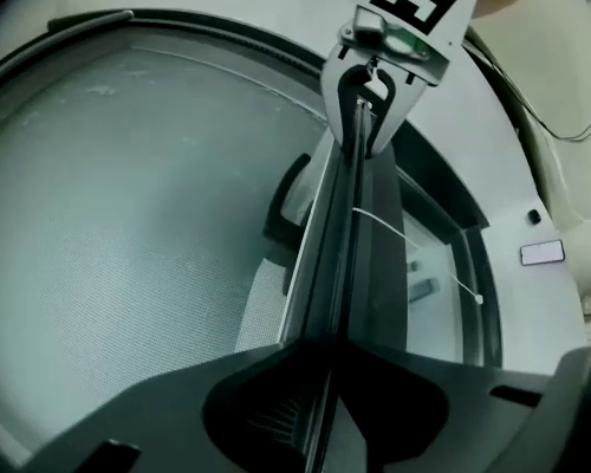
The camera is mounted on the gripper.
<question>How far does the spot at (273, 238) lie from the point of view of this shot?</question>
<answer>The camera is 18.7 centimetres from the spot at (273, 238).</answer>
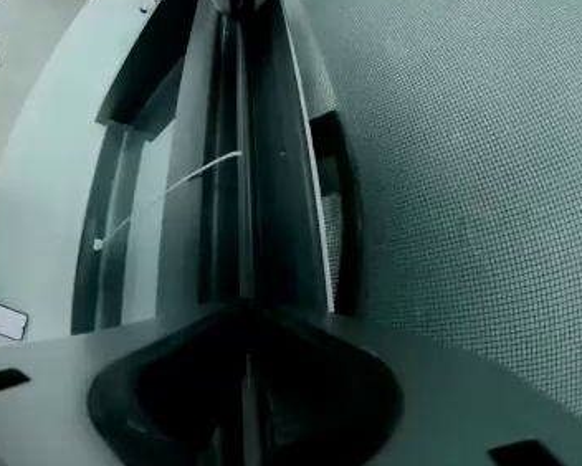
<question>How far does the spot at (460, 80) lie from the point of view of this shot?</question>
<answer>The camera is 13.1 centimetres from the spot at (460, 80).</answer>
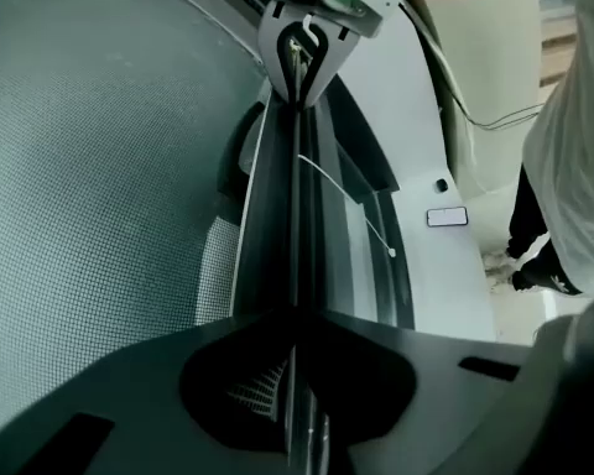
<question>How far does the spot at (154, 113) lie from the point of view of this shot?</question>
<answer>The camera is 12.7 centimetres from the spot at (154, 113).</answer>
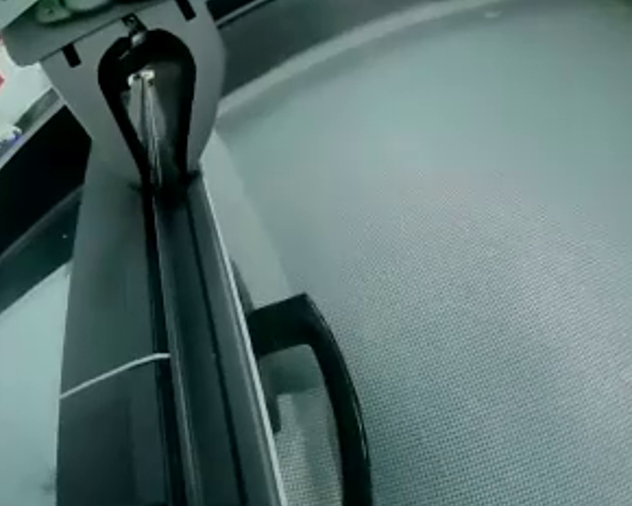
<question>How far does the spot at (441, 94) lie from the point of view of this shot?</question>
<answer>The camera is 33.5 centimetres from the spot at (441, 94).</answer>
